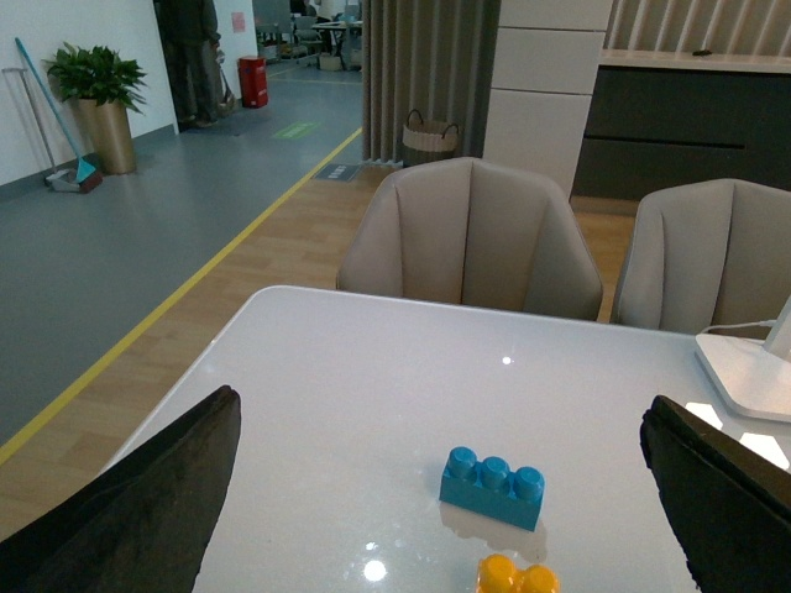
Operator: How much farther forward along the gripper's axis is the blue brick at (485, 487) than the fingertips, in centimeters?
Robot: 22.9 centimeters
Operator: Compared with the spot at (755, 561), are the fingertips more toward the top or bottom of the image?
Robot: top
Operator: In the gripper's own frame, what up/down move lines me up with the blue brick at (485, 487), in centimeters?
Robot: 30.3 centimeters down
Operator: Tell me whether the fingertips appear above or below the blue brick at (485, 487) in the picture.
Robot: above
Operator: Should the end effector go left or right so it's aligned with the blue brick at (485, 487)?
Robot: right
